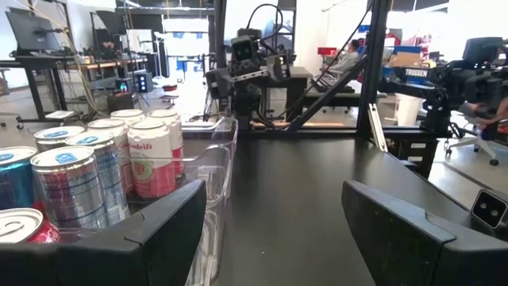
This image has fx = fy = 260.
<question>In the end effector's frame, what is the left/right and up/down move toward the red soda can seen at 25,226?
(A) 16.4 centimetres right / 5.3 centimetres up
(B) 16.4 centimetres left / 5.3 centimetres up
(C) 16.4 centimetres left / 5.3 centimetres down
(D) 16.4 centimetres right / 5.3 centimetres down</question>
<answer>C</answer>
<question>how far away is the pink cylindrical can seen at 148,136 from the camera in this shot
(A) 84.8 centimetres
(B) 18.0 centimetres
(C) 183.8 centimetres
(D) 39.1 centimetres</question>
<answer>D</answer>
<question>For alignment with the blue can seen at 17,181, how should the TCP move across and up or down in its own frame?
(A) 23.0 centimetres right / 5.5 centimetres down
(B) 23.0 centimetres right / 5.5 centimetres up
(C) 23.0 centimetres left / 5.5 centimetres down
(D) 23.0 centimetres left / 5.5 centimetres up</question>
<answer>C</answer>
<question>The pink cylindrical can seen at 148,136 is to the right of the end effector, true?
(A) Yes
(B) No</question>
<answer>B</answer>
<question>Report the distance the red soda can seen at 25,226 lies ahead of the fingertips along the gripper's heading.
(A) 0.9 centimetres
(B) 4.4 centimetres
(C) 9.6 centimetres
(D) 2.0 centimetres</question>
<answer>B</answer>
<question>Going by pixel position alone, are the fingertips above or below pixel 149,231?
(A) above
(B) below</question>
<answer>A</answer>
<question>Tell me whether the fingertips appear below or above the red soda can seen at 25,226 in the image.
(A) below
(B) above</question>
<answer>B</answer>
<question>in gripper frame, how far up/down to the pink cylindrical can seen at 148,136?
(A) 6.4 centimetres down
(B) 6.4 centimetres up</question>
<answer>A</answer>
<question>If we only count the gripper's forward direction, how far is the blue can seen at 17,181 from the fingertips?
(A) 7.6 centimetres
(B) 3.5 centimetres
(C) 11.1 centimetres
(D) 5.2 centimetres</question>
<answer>C</answer>
